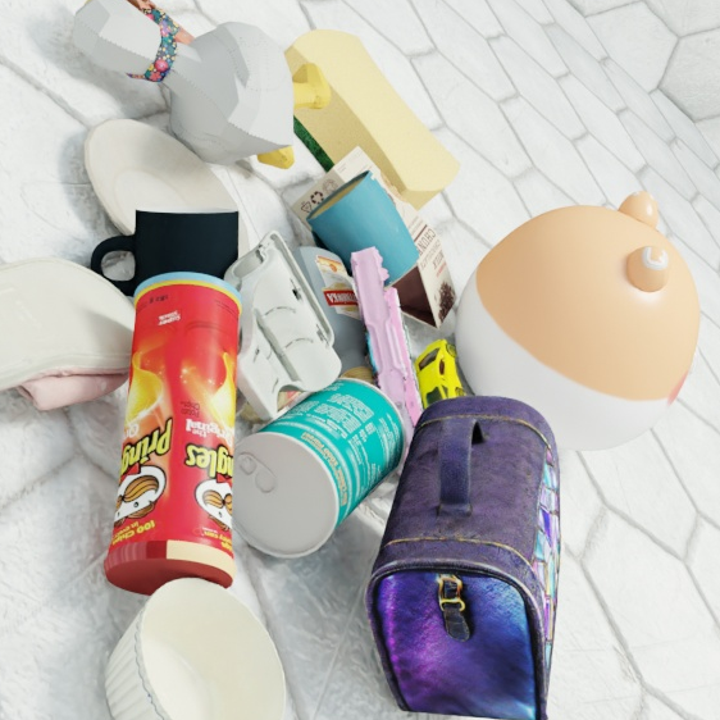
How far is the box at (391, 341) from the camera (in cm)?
113.3
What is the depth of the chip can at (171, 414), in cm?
82.2
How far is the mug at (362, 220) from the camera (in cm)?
122.6
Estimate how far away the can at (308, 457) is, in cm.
94.3
